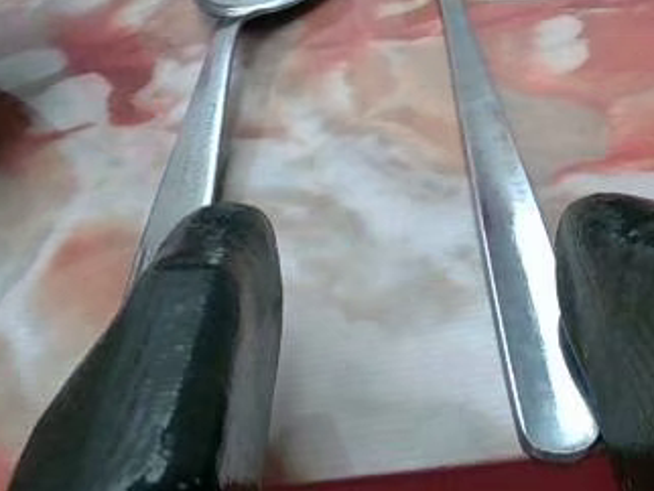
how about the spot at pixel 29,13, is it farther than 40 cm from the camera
No
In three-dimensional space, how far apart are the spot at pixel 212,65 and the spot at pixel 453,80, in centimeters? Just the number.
5.3
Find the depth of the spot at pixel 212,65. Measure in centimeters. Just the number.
18.2
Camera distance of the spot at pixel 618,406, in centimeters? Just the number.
9.0
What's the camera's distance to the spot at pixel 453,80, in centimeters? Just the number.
16.6
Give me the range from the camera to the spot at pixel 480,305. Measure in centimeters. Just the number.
11.8
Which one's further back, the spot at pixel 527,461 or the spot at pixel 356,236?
spot at pixel 356,236
